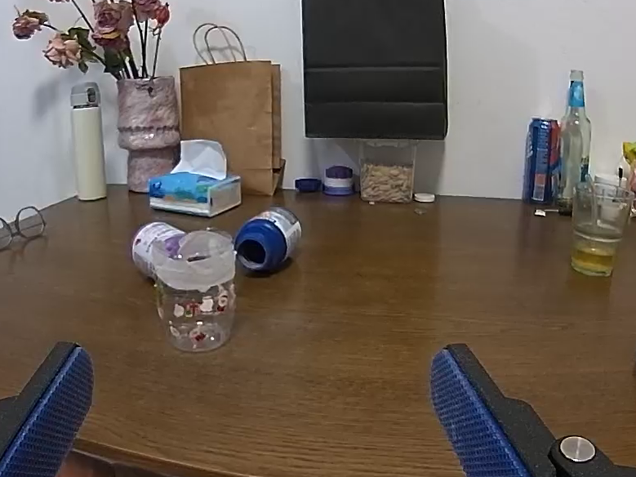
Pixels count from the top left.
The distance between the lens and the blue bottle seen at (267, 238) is 56.5 centimetres.
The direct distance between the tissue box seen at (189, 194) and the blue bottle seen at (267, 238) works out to 30.4 centimetres.
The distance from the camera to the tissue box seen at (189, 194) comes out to 83.6 centimetres.
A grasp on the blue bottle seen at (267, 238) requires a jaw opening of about 6.3 centimetres.
